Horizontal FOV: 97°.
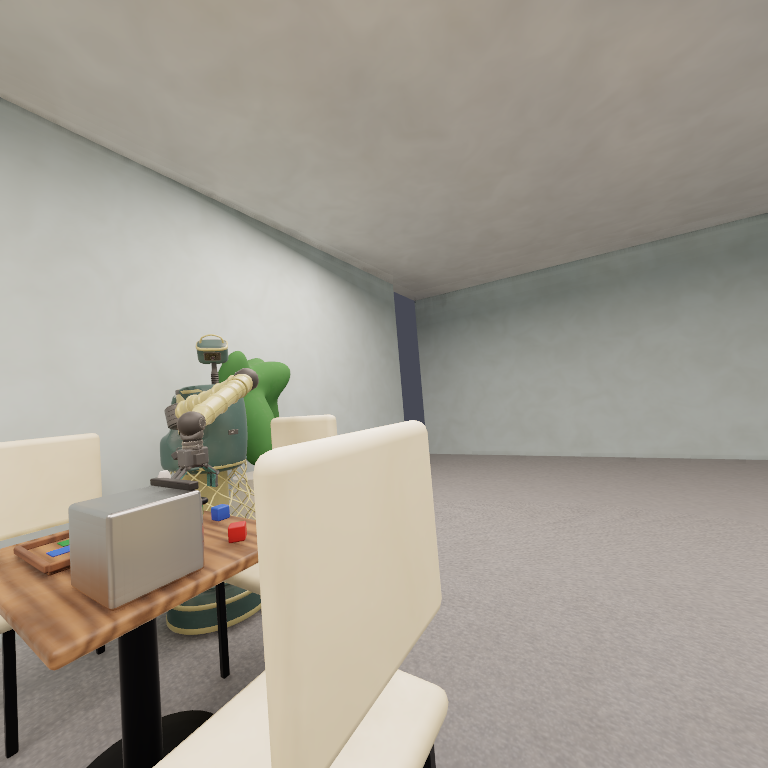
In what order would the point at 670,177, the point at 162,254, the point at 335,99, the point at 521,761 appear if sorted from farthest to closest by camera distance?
the point at 670,177 > the point at 162,254 > the point at 335,99 > the point at 521,761

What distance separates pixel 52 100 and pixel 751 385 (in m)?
7.179

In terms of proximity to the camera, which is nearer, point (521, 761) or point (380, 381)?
point (521, 761)

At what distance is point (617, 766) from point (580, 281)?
5.581m

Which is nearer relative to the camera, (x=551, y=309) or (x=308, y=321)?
(x=308, y=321)

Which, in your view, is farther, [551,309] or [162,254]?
[551,309]

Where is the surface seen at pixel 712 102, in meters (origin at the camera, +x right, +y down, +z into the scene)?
(2.342, -2.007, 2.417)

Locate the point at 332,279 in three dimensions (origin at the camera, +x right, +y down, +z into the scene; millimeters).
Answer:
(-665, -1349, 4374)

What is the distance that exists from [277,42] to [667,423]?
5.862 metres

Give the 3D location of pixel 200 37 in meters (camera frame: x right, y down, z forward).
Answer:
(-0.939, -1.772, 1.733)

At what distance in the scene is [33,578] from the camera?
0.883 metres

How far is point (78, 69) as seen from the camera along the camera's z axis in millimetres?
1841

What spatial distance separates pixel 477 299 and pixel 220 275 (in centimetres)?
444.3

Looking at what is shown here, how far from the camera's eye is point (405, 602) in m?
0.606

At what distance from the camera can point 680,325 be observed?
4.634 meters

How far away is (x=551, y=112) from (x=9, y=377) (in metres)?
3.801

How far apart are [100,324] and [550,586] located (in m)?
3.244

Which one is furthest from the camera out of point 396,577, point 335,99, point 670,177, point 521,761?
point 670,177

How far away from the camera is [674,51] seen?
2.014 m

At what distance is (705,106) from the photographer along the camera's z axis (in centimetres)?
244.8

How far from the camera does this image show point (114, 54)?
1781 millimetres

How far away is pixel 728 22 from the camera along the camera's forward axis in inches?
73.68

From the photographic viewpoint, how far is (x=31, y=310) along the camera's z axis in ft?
6.517
